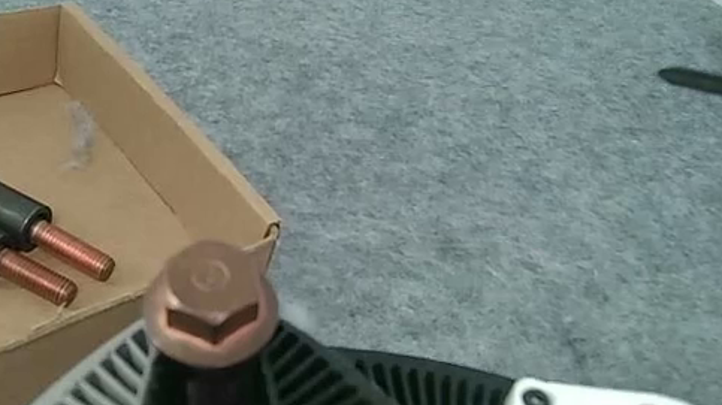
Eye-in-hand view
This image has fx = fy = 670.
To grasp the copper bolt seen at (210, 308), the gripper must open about 2.0 centimetres.
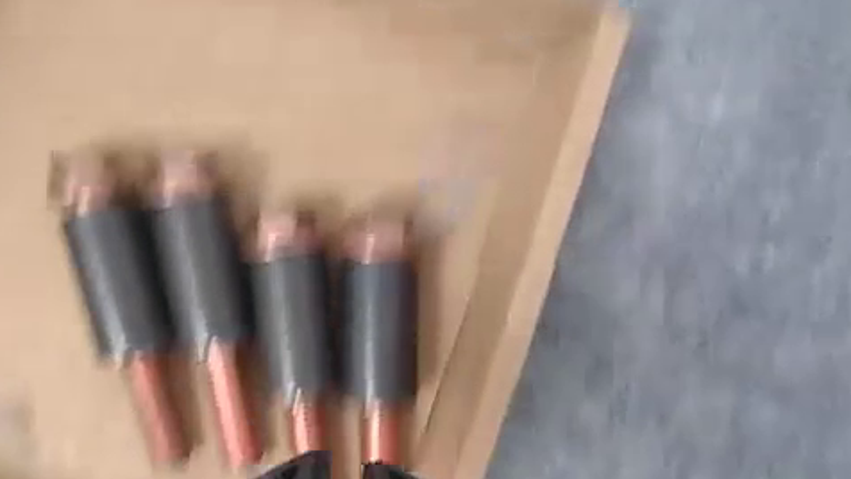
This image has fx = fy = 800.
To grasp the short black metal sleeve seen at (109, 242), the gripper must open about 1.6 centimetres.
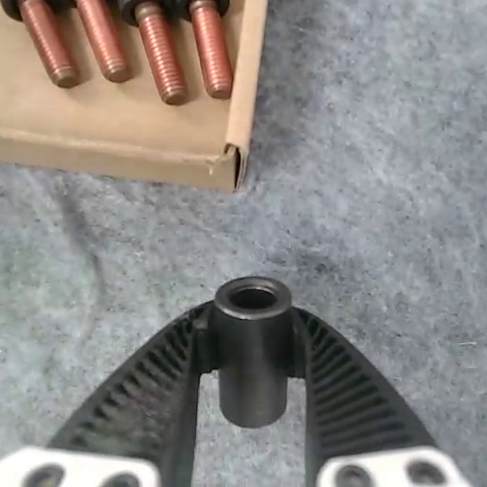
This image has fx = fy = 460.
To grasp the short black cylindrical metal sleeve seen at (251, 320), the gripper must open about 1.9 centimetres.
